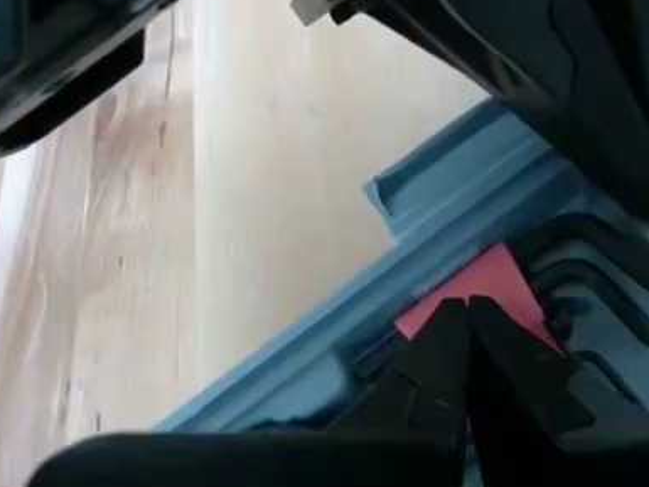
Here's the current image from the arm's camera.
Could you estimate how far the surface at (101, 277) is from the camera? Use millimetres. Roughly 175 mm.
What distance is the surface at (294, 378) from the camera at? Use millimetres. About 118 mm from the camera.
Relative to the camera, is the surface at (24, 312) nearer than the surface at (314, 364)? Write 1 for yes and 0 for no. 0
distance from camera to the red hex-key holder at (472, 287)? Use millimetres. Maybe 108 mm.
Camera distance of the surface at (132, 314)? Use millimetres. Depth: 164 mm.
